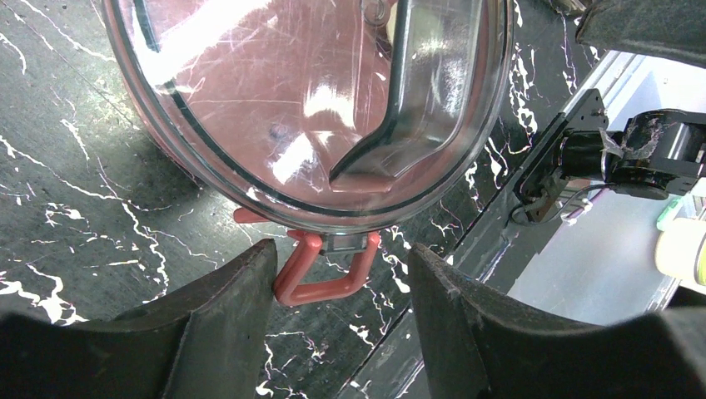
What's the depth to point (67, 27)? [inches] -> 8.5
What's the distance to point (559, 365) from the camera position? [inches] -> 1.9
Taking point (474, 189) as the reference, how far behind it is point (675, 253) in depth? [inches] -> 9.8
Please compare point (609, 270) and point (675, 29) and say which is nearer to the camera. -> point (675, 29)
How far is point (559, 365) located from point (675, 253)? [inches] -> 33.3
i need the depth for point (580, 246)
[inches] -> 21.5
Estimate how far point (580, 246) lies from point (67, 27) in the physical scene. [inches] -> 25.4
